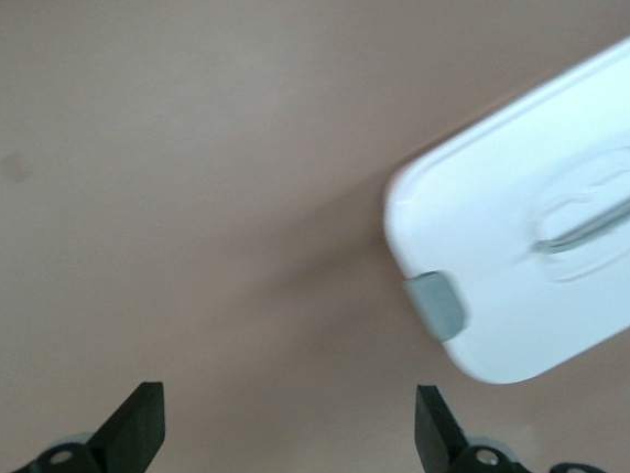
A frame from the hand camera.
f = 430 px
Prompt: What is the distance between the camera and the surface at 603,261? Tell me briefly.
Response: The surface at 603,261 has a depth from the camera of 37.9 cm.

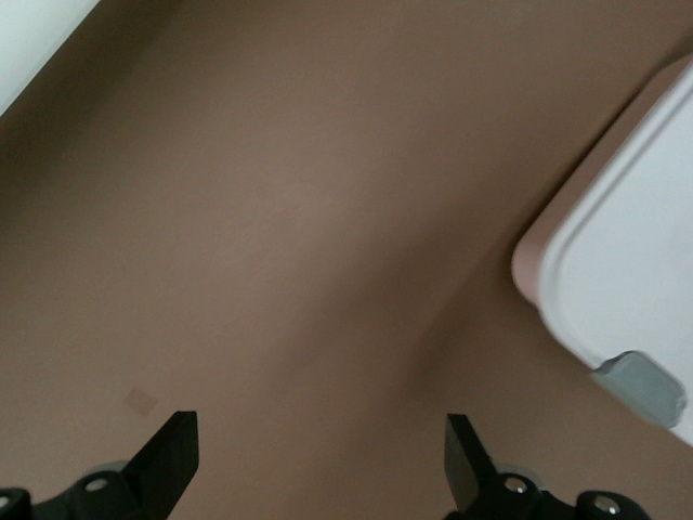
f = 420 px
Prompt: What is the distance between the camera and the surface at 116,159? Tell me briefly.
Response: The surface at 116,159 has a depth from the camera of 41.0 cm.

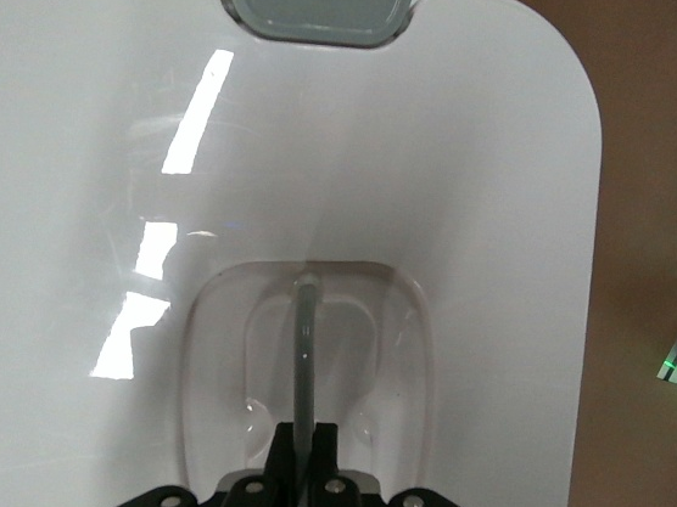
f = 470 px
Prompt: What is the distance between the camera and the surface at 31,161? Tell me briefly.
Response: The surface at 31,161 has a depth from the camera of 15.7 cm.

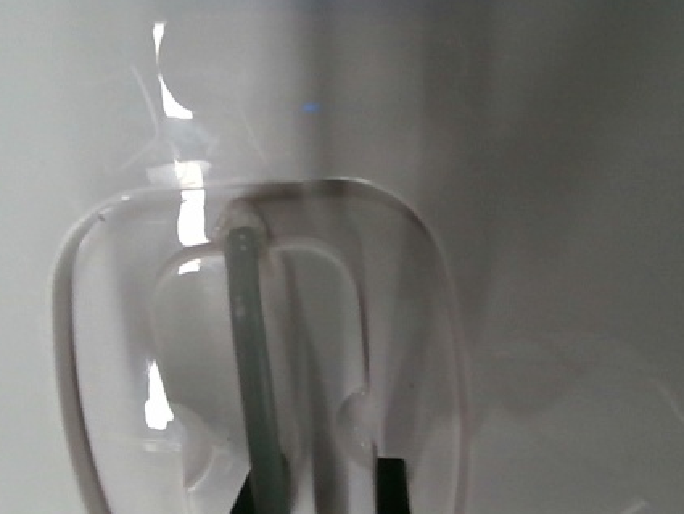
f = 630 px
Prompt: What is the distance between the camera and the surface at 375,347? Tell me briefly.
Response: The surface at 375,347 has a depth from the camera of 16.2 cm.

